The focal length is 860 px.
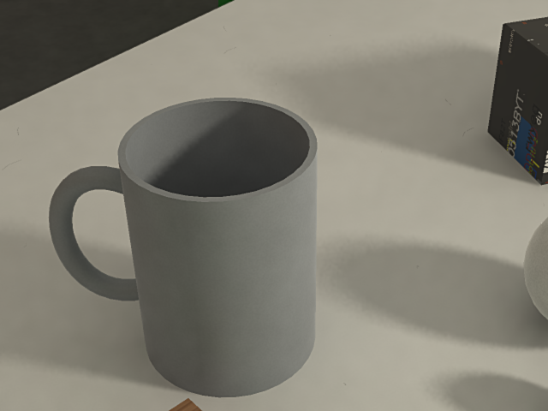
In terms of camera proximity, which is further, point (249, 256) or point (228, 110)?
point (228, 110)

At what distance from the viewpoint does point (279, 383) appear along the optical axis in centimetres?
37.2

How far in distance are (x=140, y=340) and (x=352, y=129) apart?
0.219m

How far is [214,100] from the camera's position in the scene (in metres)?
0.370

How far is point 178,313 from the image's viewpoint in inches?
13.58

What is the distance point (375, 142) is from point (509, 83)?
8.8 centimetres

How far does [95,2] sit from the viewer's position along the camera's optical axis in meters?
2.311

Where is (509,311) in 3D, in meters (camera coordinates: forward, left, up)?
(0.408, -0.112, -0.050)

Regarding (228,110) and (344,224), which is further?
(344,224)

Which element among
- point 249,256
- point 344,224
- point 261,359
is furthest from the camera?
point 344,224

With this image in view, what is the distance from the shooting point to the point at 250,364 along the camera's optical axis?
358 millimetres

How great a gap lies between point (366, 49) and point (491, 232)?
0.234 meters

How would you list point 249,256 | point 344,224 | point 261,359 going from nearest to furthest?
point 249,256
point 261,359
point 344,224

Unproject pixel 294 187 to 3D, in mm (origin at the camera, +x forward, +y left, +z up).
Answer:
(322, -8, 7)

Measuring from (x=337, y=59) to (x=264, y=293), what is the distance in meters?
0.330

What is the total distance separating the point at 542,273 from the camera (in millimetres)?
370

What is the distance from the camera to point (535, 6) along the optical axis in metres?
0.706

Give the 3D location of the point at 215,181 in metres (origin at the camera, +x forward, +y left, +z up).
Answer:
(0.394, 0.027, 0.011)

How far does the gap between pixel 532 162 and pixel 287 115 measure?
0.199 m

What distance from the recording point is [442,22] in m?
0.683

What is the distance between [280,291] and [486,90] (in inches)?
12.04

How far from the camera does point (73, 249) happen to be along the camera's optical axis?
1.230 ft
